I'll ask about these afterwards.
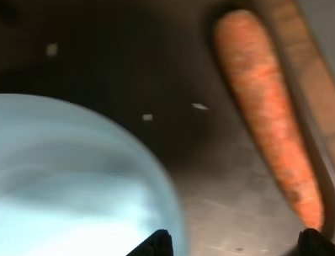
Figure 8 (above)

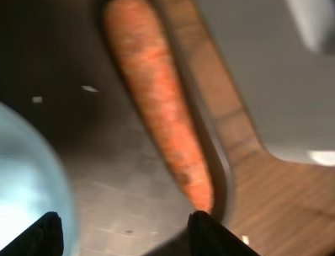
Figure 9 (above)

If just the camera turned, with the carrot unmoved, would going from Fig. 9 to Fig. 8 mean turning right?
No
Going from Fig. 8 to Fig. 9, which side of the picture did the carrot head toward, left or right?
Left
